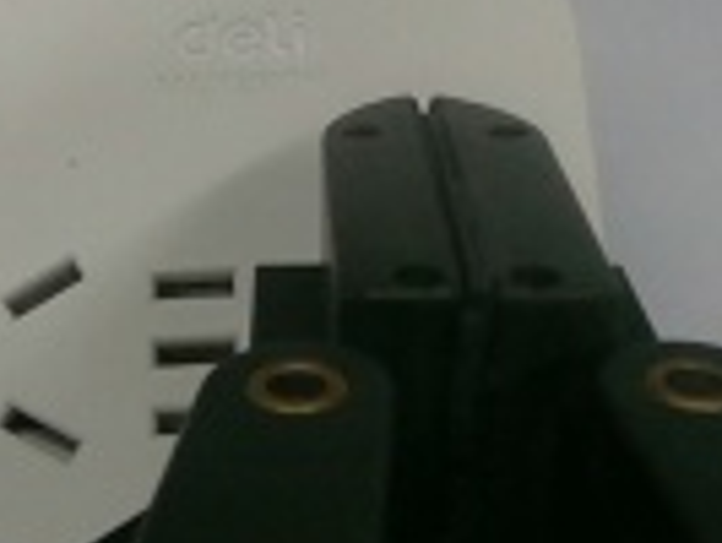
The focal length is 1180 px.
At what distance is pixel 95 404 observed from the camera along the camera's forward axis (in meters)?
0.11

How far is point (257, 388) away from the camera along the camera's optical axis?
0.08 meters

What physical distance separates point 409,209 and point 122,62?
0.04 metres

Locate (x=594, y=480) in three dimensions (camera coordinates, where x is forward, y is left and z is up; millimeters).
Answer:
(79, -16, -14)

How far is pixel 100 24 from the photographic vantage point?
0.394ft

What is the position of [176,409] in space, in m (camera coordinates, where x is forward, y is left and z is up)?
(0.108, 0.017, -0.013)

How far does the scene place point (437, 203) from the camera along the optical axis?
0.300 feet

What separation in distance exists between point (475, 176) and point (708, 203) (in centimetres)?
6.6

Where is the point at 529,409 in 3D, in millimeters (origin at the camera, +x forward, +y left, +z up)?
(83, -12, -10)

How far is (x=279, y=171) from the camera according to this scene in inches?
4.53

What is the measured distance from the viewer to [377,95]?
11.8 centimetres

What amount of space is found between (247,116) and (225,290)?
0.02 m

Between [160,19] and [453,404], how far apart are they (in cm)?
5.8

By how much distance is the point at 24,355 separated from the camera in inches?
4.33

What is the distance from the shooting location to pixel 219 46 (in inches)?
4.70

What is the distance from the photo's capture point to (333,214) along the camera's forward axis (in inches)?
3.56
